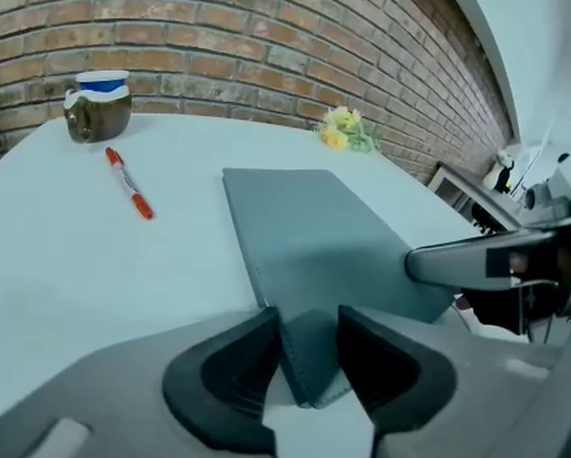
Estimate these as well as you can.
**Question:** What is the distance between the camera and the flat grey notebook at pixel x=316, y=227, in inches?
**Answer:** 6.0

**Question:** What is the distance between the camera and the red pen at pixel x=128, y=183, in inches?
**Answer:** 6.5

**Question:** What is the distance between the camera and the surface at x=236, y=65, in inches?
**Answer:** 15.4

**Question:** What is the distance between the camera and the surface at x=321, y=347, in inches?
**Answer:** 4.2

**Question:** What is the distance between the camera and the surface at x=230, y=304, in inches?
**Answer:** 4.6

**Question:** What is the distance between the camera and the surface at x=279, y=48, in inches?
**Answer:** 15.3

